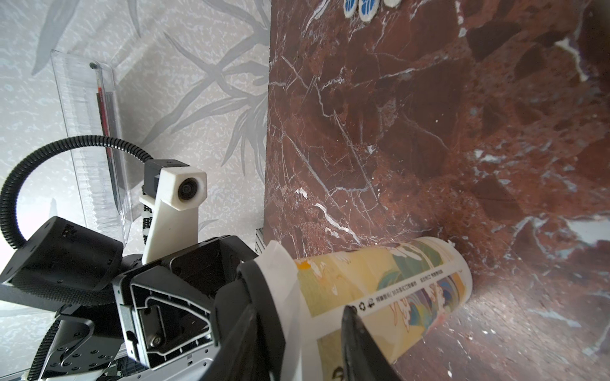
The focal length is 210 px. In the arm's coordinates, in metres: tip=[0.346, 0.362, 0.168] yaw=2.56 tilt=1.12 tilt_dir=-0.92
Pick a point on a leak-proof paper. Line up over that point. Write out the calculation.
Leak-proof paper: at (280, 264)
Spot straight below the gripper: (481, 246)
Offset right in the picture ~ -0.022 m
Offset up in the picture ~ 0.012 m (measured parallel to the ground, though from here the point appears below the landing spot)
Picture right, in the arm's axes = (cos(yaw), sin(yaw)) = (cos(2.56), sin(2.56)) = (-0.836, 0.549)
Picture up, in the arm's axes = (-sin(yaw), cos(yaw)) = (-0.549, -0.836)
Move = offset right * picture right + offset up * picture up = -0.022 * (-0.836, 0.549) + 0.012 * (-0.549, -0.836) = (0.012, -0.022) m
New position = tip + move = (0.346, 0.362) + (0.012, -0.022) = (0.358, 0.340) m
Length of the move = sqrt(0.012**2 + (-0.022)**2) = 0.025 m
Already lined up (within 0.02 m)? 0.025 >= 0.02, so no
